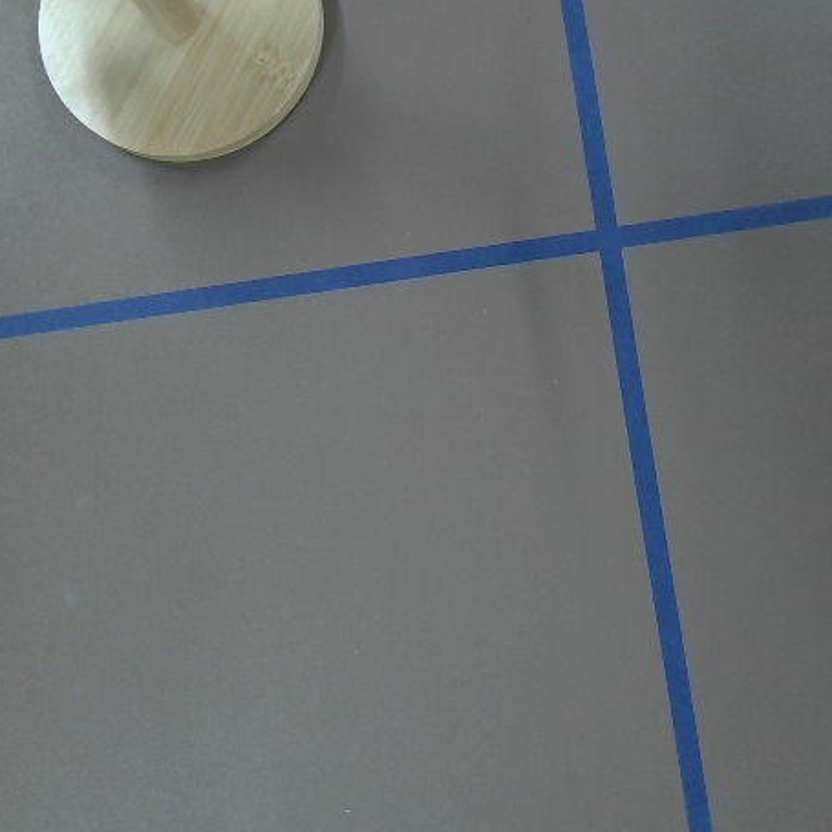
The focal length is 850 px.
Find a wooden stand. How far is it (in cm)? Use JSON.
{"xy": [180, 53], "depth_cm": 37.6}
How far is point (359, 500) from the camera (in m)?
0.38
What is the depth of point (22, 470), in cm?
38.2
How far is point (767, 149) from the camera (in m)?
0.39
